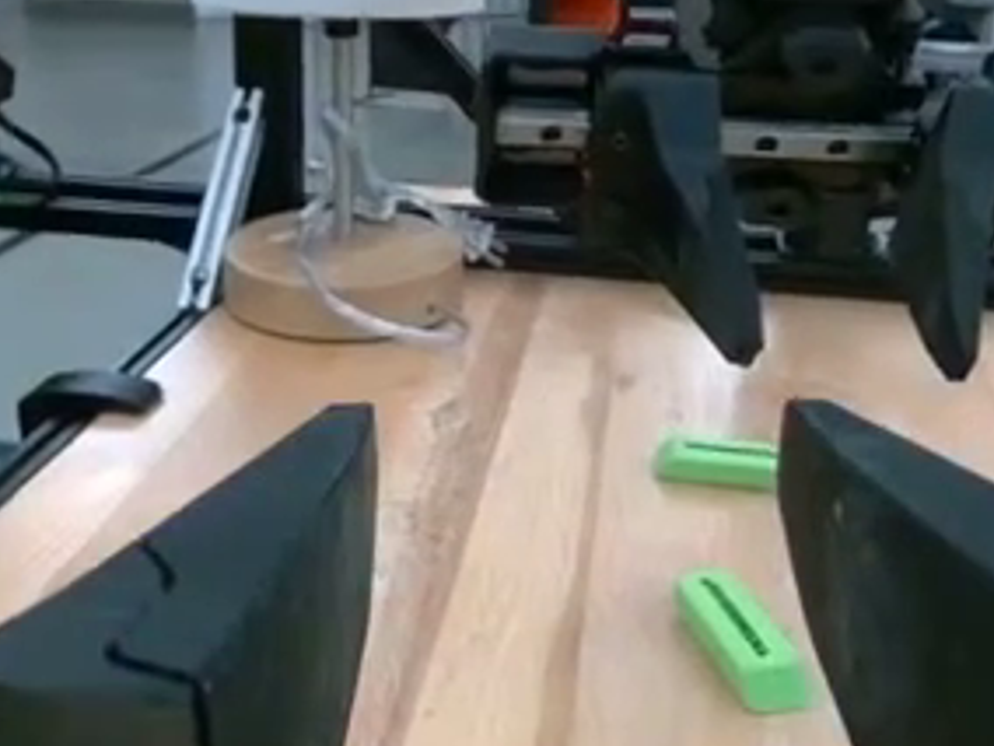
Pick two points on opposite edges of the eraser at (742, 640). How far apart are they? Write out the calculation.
Actual span ≈ 5.7 cm
Edge pixels: (694, 575), (794, 710)
Apparent span = √((794 − 694)² + (710 − 575)²) = 168 px
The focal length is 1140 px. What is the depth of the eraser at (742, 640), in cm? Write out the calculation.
Depth = focal length × actual span ÷ apparent span = 1140 × 5.7 ÷ 168 = 38.7 cm
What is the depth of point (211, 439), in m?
0.50
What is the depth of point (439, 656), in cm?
36.5
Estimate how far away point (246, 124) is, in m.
0.70
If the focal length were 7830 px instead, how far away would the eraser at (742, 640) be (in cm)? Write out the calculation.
Depth = focal length × actual span ÷ apparent span = 7830 × 5.7 ÷ 168 = 265.7 cm
